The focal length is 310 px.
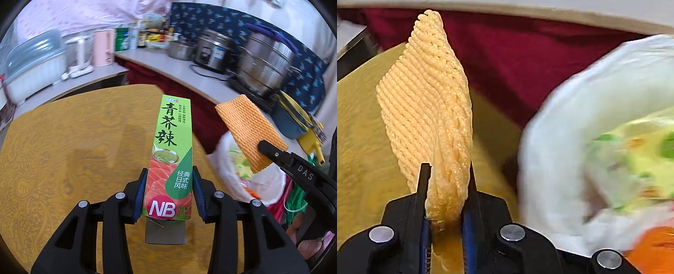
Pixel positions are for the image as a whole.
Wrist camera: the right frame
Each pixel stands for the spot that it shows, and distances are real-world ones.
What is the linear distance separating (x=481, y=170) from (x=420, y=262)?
8.74 inches

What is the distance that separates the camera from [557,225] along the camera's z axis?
0.707 feet

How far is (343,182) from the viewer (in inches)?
13.27

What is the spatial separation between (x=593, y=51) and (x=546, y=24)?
0.370ft

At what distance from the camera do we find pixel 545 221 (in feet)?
0.720

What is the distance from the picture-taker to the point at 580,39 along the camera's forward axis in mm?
498

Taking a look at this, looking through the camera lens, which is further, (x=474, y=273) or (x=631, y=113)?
(x=631, y=113)

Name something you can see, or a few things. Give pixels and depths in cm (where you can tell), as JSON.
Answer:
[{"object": "orange foam net sleeve", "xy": [430, 111]}, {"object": "bin", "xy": [551, 111], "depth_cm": 26.7}]

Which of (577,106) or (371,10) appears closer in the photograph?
(577,106)

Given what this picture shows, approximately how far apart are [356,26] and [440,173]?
788 mm

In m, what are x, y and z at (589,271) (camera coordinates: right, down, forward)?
(0.023, 0.035, 0.074)

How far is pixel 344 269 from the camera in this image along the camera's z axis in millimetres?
61

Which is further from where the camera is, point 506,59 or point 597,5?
point 506,59

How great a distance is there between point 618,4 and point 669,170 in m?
0.192

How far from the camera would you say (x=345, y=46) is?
2.212 feet

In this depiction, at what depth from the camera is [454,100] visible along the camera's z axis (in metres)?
0.112

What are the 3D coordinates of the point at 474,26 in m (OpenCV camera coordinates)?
(-0.063, -0.239, 0.650)

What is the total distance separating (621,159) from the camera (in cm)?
28.4
